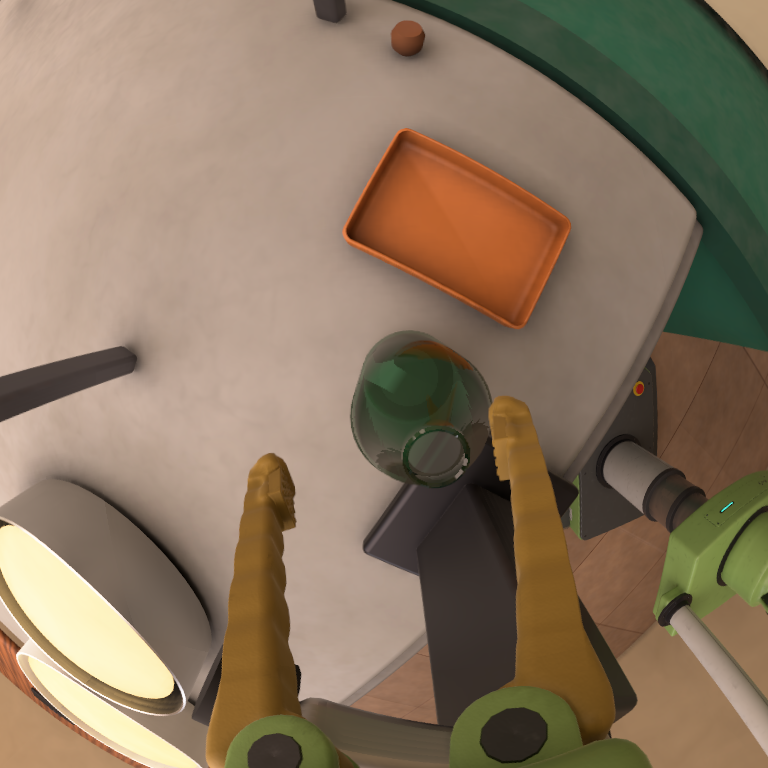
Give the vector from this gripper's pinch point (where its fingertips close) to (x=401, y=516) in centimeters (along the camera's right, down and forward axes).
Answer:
(1.5, 10.2, 18.2)

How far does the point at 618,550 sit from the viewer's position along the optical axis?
4.610 ft

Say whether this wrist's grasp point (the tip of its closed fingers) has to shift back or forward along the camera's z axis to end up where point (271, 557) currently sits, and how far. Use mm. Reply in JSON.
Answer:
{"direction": "back", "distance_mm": 75}

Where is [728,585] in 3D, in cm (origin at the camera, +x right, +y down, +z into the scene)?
(72.0, 42.1, 43.8)

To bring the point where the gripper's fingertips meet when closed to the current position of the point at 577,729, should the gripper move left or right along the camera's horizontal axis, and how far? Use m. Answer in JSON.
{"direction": "right", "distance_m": 0.024}

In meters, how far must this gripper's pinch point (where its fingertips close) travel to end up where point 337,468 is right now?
0.21

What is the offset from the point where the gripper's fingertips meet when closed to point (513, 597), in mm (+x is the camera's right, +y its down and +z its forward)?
(77, 100, 18)

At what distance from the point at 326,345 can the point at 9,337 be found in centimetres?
49.2

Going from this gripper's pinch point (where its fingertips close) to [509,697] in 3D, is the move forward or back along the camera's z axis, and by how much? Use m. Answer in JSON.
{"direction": "back", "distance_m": 0.133}

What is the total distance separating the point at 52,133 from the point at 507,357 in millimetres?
665

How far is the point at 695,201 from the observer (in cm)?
30.2

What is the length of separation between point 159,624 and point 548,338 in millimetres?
542

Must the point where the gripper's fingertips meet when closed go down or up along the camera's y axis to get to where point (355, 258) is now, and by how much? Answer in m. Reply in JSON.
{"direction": "up", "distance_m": 0.146}

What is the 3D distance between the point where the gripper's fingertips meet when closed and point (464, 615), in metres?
0.15

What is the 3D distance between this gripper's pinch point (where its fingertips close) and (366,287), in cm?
19.9

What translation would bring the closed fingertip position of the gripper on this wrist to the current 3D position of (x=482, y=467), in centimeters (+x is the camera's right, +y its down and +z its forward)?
(9.3, 5.0, 17.1)

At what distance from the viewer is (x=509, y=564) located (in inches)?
8.57

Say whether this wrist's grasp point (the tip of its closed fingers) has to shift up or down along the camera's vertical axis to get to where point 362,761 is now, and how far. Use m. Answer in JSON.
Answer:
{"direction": "down", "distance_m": 0.092}

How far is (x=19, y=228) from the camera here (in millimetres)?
297

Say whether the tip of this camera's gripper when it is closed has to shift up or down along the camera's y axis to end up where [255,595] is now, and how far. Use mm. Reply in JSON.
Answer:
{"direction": "down", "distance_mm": 22}
